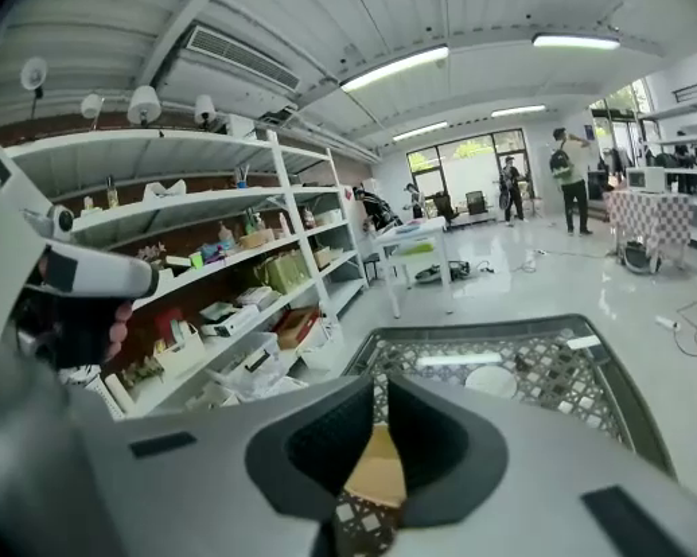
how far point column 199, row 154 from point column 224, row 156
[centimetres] roughly 25.5 centimetres
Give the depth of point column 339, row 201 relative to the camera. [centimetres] roughly 261.4 centimetres
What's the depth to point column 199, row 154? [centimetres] roughly 125.3 centimetres
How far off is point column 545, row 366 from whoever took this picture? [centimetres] roughly 28.1 centimetres
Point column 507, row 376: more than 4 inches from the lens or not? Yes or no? yes
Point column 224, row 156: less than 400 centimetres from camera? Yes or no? yes
